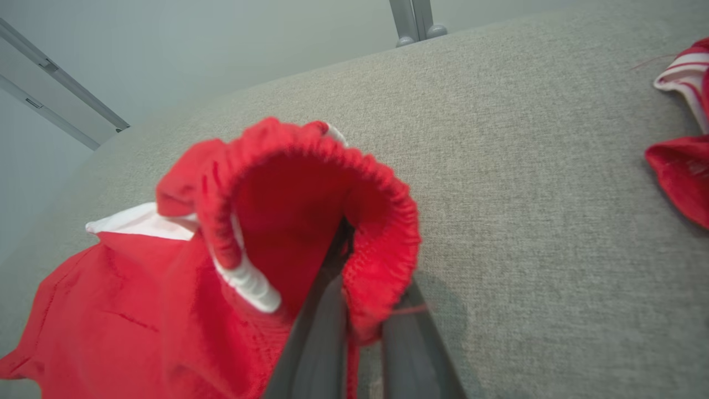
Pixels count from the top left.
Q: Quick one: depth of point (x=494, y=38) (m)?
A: 0.22
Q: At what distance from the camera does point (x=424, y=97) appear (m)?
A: 0.20
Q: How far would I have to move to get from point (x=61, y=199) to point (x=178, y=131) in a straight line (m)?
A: 0.22
